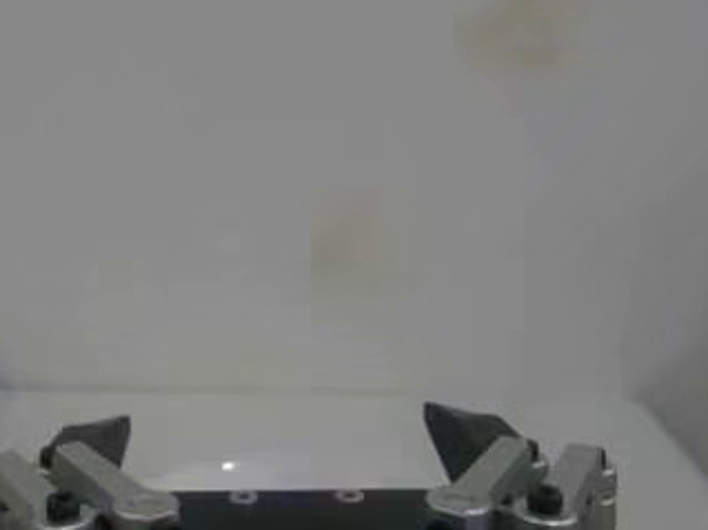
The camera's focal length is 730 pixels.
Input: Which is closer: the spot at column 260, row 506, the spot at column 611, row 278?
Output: spot at column 260, row 506
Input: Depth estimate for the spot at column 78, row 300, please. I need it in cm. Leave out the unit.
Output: 67.2
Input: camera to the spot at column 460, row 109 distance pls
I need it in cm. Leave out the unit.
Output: 62.7
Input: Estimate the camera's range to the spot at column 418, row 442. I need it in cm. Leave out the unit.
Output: 61.1
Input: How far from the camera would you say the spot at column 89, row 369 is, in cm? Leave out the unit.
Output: 69.1
